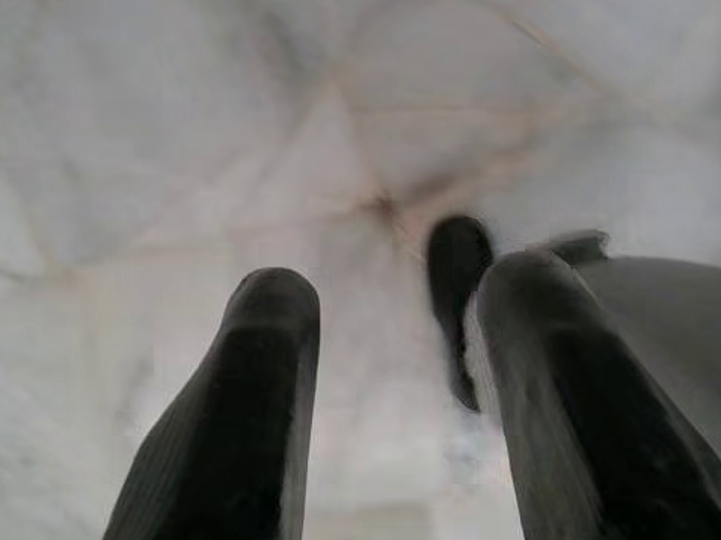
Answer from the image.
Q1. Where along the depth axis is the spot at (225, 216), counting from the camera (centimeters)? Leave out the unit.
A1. 65.8

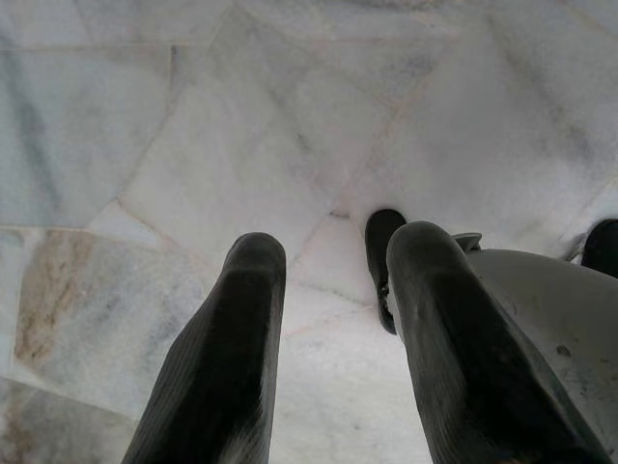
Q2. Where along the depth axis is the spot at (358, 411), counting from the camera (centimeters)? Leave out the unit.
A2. 65.6

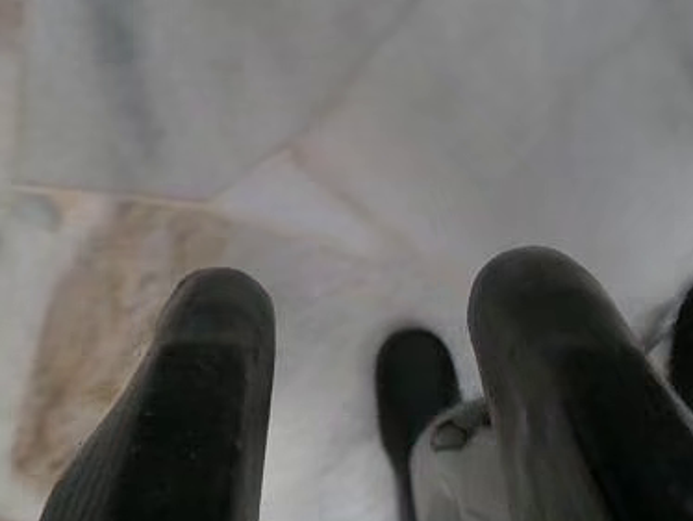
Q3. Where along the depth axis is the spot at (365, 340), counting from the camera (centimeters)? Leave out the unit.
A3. 63.9

